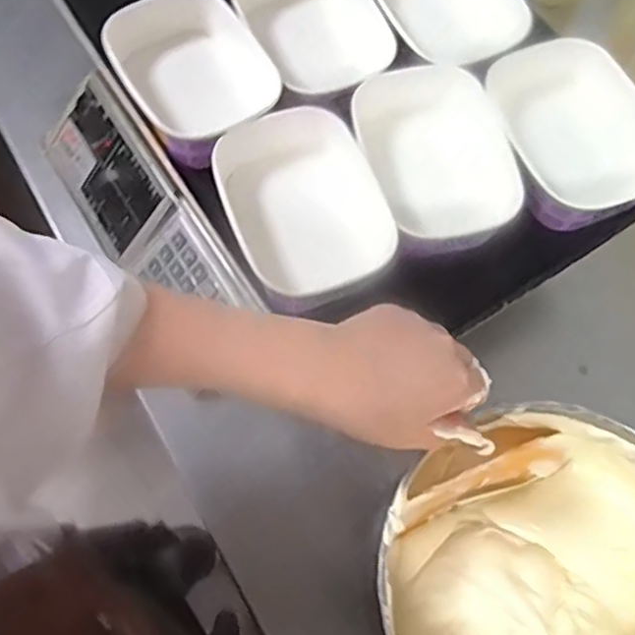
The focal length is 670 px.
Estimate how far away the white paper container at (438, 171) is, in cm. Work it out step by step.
Edges: (397, 69), (476, 246)
True size ≈ 17.0 cm
Size in the image = √((476 - 397)² + (246 - 69)²) = 194 px
Distance = focal length × true size / size in the image = 670 × 17.0 / 194 = 58.7 cm
